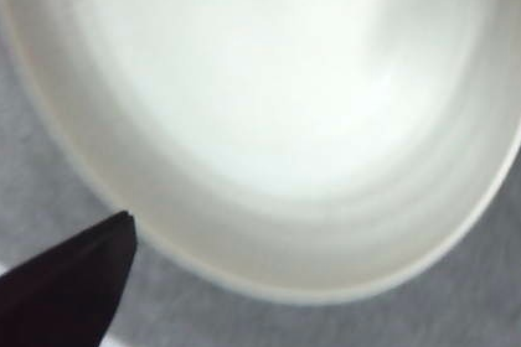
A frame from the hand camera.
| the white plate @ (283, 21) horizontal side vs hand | left |
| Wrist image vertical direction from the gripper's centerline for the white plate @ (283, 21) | up |
